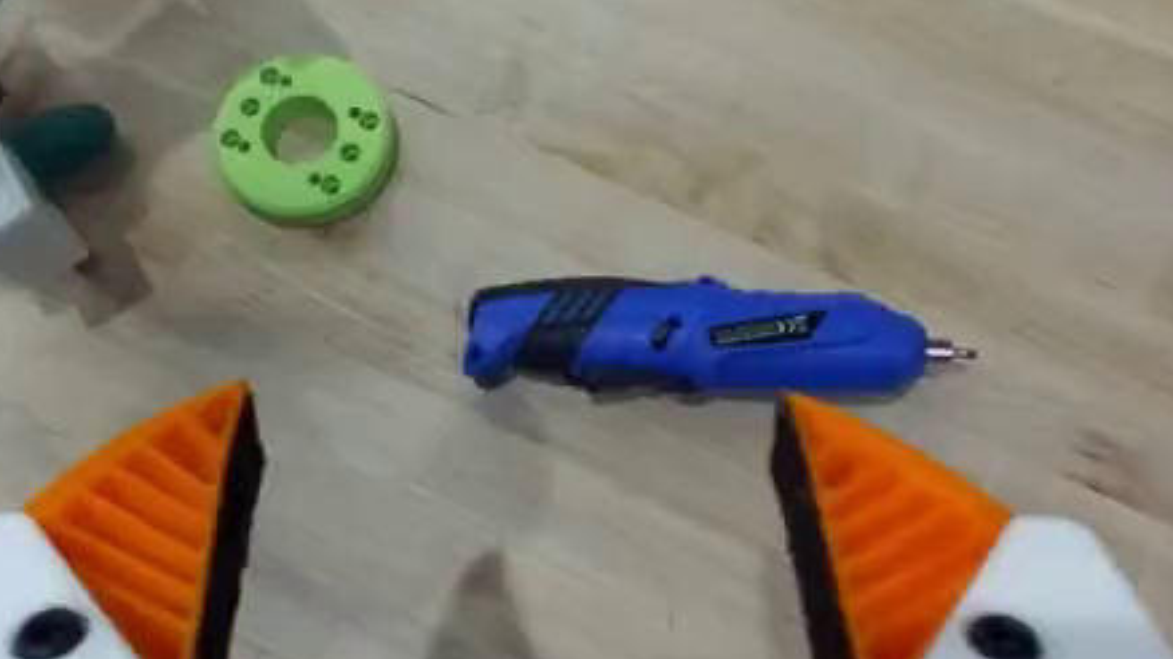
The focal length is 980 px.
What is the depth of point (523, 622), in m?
0.436
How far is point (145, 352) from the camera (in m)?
0.477
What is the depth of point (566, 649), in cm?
43.3
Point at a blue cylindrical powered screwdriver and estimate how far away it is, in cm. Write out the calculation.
Location: (598, 333)
Edge pixels: (470, 330), (949, 342)
Apparent size = √((949 − 470)² + (342 − 330)²) = 479 px
True size ≈ 21.8 cm
Depth = focal length × true size / apparent size = 980 × 21.8 / 479 = 44.6 cm
